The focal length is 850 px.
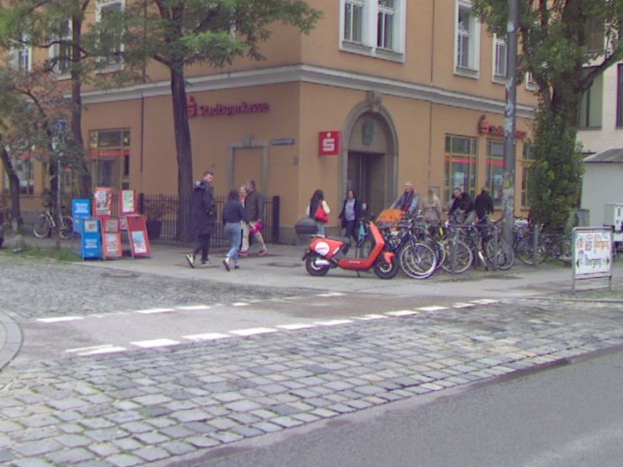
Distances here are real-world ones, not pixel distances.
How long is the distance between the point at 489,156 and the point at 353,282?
1896 centimetres

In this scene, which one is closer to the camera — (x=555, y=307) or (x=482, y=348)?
(x=482, y=348)

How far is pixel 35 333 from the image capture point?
811 cm

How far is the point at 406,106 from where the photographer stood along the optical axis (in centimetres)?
2811

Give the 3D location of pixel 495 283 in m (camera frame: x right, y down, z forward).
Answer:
(3.04, 0.81, 15.50)

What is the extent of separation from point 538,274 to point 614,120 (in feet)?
103

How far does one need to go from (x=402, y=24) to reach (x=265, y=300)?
17.8 metres

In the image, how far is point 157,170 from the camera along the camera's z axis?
2794 centimetres

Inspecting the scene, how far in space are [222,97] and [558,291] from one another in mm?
14106

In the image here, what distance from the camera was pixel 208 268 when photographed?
1692 centimetres

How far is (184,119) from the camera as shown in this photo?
22.9m

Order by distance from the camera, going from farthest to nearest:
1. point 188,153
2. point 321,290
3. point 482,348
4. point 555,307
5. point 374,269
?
point 188,153, point 374,269, point 321,290, point 555,307, point 482,348

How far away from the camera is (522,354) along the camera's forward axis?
9.09m

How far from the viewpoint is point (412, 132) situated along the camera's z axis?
93.2ft

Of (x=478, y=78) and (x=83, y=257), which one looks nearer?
(x=83, y=257)

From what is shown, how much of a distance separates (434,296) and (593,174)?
51.8ft

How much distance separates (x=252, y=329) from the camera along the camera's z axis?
920 cm

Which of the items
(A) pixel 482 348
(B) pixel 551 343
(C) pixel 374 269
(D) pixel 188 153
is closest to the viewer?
(A) pixel 482 348

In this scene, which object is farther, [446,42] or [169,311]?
[446,42]

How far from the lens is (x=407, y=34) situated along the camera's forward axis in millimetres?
27863

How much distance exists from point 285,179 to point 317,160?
1045 mm

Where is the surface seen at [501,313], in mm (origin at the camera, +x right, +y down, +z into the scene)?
(2392, 987, 11845)

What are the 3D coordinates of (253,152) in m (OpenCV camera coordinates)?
(-1.73, -2.31, 25.29)
